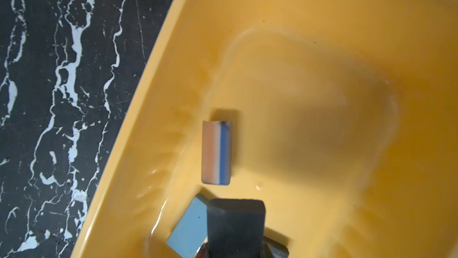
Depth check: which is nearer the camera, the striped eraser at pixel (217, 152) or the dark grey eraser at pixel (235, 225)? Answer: The dark grey eraser.
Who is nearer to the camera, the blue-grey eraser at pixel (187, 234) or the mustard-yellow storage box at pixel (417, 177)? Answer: The mustard-yellow storage box.
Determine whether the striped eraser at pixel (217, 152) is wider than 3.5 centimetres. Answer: No.
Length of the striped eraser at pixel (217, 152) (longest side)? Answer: 4.3 centimetres.
